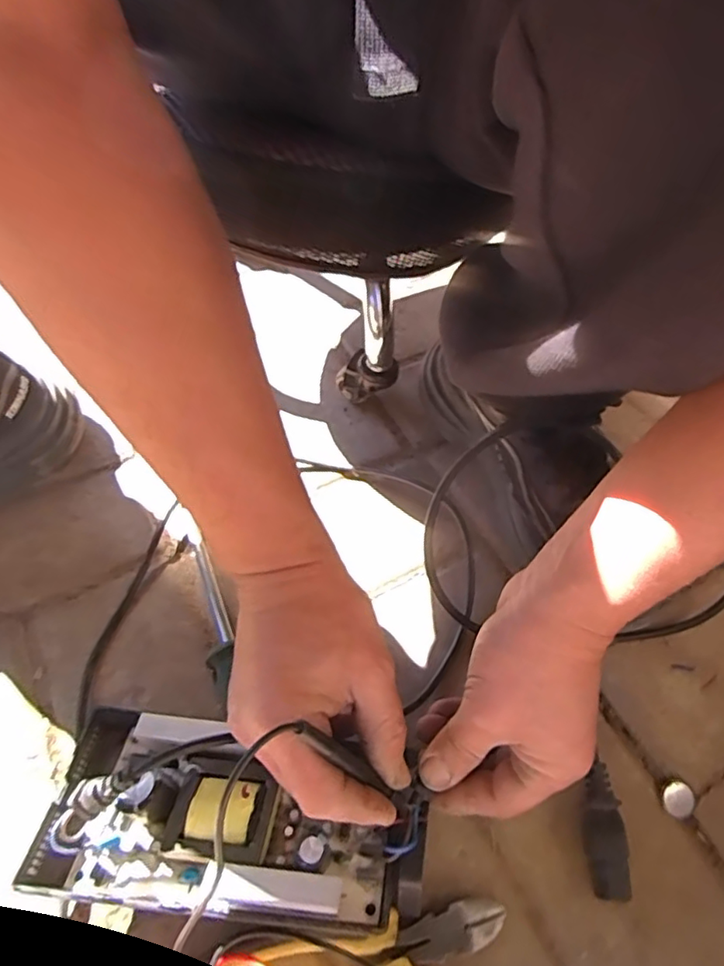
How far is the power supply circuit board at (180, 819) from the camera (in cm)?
26.8
